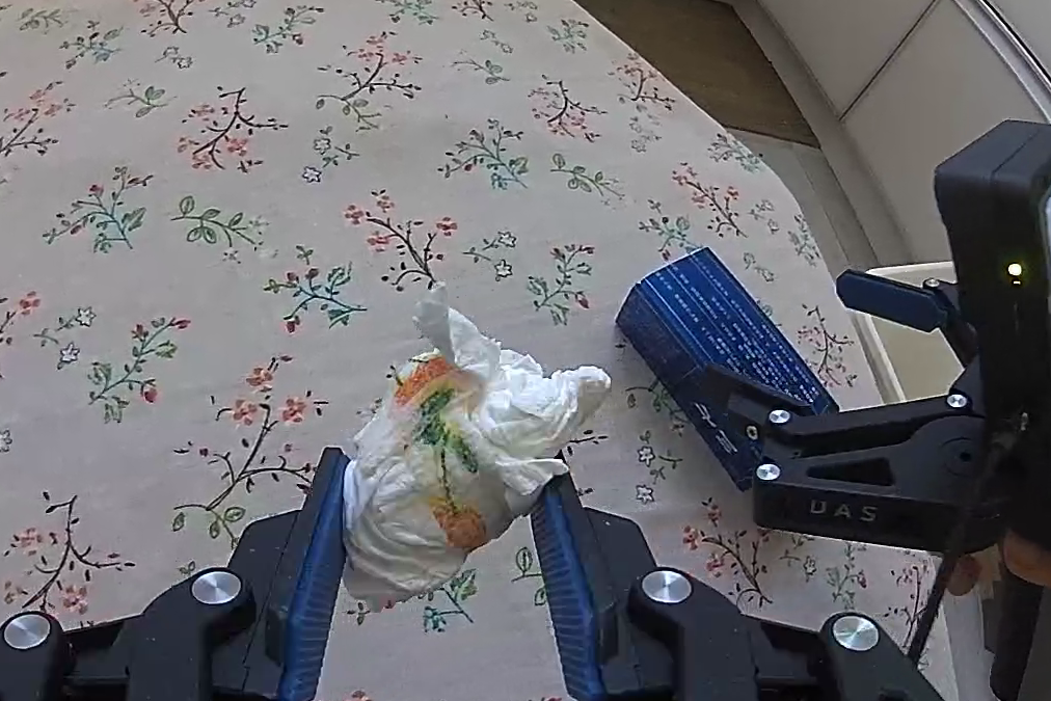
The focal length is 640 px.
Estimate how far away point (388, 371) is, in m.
0.27
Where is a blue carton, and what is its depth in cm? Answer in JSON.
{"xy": [691, 314], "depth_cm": 26.4}
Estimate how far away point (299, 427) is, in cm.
24.4
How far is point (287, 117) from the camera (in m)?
0.31
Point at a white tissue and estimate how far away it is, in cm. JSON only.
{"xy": [472, 427], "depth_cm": 10.5}
